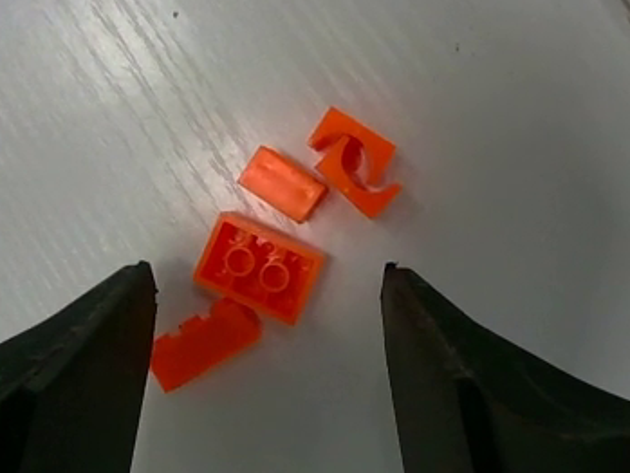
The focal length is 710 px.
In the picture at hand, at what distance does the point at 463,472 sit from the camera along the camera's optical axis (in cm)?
8.5

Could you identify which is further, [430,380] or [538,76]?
[538,76]

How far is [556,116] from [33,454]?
0.400 ft

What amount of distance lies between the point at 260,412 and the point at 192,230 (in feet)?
0.144

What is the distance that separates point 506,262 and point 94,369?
9.0cm

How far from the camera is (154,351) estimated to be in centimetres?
15.7

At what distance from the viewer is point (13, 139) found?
160 millimetres

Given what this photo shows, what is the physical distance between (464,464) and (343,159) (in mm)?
73

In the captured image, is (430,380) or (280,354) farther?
(280,354)

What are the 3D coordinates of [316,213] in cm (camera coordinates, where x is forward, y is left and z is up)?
(15.7, 0.0, 0.5)

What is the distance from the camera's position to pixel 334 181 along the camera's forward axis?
143 millimetres

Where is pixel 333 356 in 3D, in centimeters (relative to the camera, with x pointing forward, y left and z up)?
(15.9, -0.4, -2.7)

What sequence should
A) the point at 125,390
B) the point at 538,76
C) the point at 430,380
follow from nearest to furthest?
the point at 430,380, the point at 125,390, the point at 538,76

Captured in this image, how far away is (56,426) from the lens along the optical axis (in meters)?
0.094

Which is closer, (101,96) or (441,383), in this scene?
(441,383)

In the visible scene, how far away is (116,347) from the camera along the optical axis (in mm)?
122

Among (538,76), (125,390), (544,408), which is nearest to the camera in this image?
(544,408)

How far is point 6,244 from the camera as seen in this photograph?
6.37 inches

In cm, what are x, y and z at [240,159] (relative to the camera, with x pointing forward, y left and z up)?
(15.8, 1.7, 1.7)

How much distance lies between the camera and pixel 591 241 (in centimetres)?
15.5

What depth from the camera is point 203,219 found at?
15.9 centimetres

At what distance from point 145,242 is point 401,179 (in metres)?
0.059
